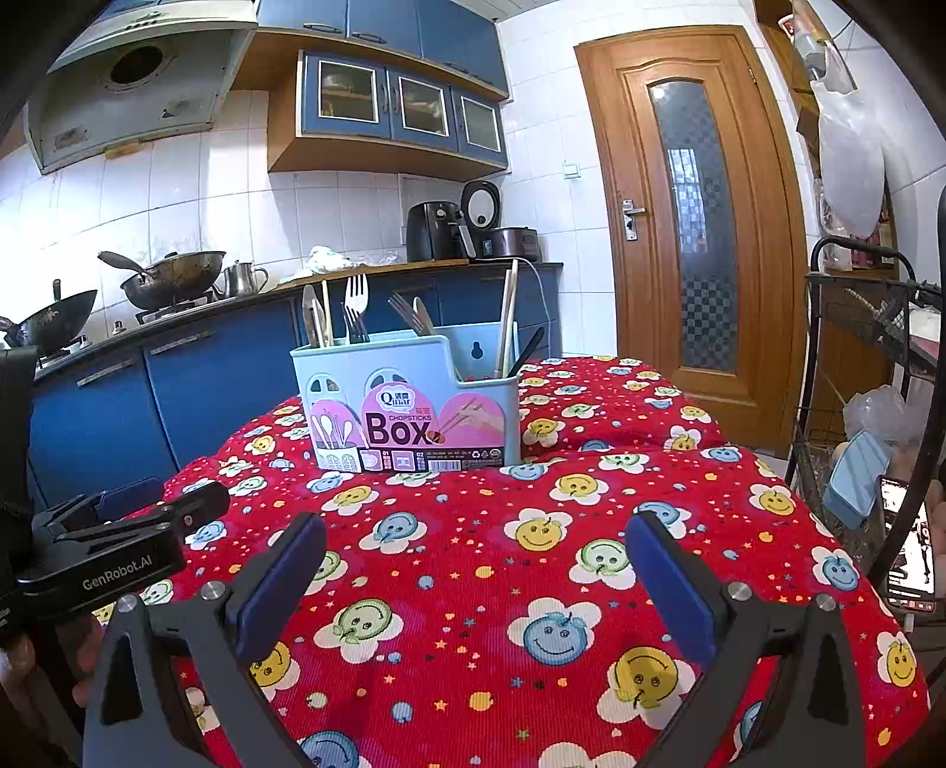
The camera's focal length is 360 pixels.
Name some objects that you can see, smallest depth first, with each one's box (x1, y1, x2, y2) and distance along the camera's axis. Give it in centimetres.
- white plastic bag: [304, 246, 355, 274]; 87.4 cm
- silver metal kettle: [213, 262, 268, 298]; 94.6 cm
- black air fryer: [406, 201, 462, 262]; 126.1 cm

